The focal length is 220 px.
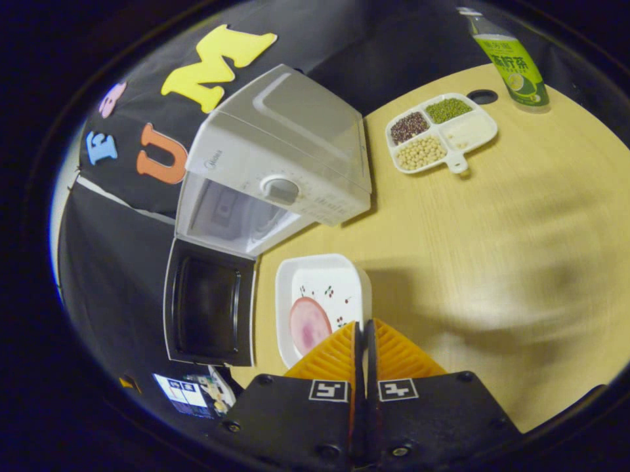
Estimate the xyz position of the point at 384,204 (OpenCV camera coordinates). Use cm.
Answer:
(9.1, -4.8, 26.2)

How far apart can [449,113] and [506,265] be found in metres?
0.240

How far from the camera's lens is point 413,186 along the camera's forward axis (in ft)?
0.765

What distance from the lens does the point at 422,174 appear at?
226 mm

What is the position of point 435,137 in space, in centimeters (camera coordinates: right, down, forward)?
(14.6, -14.8, 20.7)

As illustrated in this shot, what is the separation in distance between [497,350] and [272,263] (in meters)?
0.442

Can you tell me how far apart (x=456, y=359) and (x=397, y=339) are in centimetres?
9.7

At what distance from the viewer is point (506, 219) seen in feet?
0.427

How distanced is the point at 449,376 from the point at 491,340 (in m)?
0.114

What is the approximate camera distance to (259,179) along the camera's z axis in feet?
0.709

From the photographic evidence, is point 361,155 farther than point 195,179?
Yes

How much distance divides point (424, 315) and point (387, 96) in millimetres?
555

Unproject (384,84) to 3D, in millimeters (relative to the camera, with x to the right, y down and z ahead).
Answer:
(141, -435, 366)

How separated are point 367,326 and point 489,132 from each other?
262 mm

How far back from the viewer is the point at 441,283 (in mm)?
168

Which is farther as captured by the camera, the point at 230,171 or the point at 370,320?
the point at 230,171

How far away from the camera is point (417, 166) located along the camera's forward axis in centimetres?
22.0

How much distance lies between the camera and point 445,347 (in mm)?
138

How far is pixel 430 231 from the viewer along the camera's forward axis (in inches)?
7.77

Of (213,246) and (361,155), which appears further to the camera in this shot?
(213,246)

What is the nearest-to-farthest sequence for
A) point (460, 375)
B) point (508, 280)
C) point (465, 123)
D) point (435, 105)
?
point (460, 375)
point (508, 280)
point (465, 123)
point (435, 105)

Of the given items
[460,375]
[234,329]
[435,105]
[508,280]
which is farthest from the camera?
[234,329]

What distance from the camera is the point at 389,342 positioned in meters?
0.102
